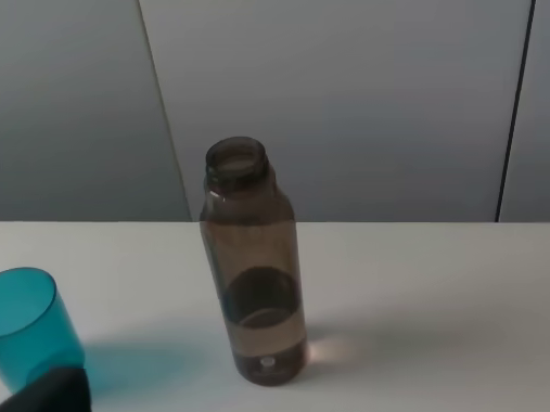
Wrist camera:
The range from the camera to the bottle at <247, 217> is 416mm.
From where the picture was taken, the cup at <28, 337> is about 468mm away.
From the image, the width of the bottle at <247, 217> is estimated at 61mm.
